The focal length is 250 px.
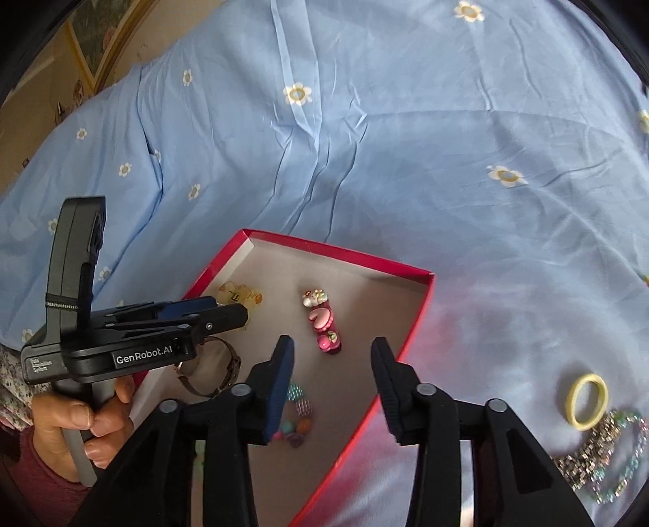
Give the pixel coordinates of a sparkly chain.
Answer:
(604, 458)

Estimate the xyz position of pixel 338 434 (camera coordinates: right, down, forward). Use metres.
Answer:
(0.005, 0.099, 0.136)

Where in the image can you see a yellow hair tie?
(587, 401)

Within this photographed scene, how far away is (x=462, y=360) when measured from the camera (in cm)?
13.9

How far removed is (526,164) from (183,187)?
702 millimetres

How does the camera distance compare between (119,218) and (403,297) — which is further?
(119,218)

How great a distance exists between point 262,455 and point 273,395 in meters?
0.11

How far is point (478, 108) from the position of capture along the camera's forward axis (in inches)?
9.21

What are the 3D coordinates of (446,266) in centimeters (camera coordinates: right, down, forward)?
(9.1, -0.9, 18.0)

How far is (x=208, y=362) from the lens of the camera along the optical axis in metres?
0.20

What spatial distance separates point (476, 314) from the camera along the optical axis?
0.499ft

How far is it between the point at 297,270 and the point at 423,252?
0.12 meters

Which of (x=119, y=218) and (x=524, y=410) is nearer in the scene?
(x=524, y=410)

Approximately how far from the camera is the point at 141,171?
1.804 ft

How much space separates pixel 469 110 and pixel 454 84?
1.83 inches

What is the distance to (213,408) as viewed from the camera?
0.07 meters

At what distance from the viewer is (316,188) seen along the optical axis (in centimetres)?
32.4

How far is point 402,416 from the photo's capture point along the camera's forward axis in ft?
0.23

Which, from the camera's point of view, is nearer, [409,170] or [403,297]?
[403,297]
